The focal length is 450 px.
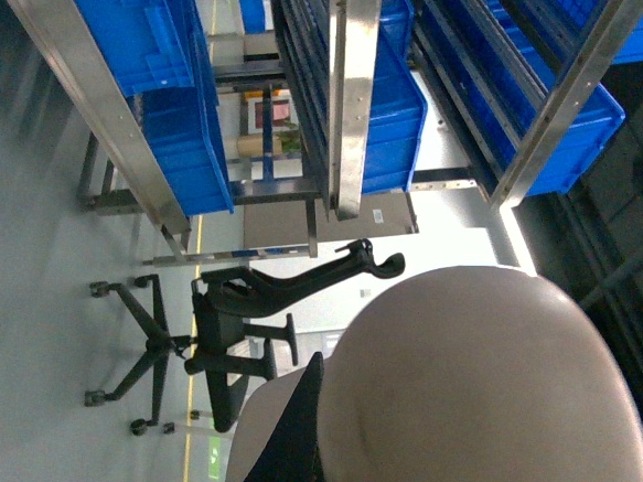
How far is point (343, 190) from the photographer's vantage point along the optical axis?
141.3cm

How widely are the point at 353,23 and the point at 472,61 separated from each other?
0.837m

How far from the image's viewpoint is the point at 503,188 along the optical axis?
144.7cm

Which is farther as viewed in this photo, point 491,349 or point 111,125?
point 111,125

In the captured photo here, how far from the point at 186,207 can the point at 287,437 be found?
1.517 metres

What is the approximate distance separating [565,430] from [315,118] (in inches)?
54.28

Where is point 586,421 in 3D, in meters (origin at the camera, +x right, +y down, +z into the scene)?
(0.038, 0.026, 0.061)

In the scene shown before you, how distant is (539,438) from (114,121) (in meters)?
1.075

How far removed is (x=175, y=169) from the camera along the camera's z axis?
1316mm

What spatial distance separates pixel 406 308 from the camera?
75 millimetres

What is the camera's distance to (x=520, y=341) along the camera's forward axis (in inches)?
2.61

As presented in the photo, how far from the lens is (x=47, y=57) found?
2.811ft

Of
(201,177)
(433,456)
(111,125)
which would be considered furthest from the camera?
(201,177)

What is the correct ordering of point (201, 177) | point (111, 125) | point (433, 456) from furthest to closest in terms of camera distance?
point (201, 177)
point (111, 125)
point (433, 456)

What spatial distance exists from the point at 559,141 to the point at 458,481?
1.429 meters

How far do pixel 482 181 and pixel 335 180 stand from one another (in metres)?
0.565

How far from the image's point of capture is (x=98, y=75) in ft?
2.792

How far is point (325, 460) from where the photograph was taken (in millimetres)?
70

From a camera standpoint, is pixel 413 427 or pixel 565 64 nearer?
pixel 413 427

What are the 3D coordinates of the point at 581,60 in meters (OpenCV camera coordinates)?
(0.595, -0.415, 1.013)

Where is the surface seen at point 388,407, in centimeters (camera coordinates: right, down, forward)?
(1.0, 2.6, 6.6)

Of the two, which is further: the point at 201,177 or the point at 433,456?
the point at 201,177

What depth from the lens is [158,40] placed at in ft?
2.884
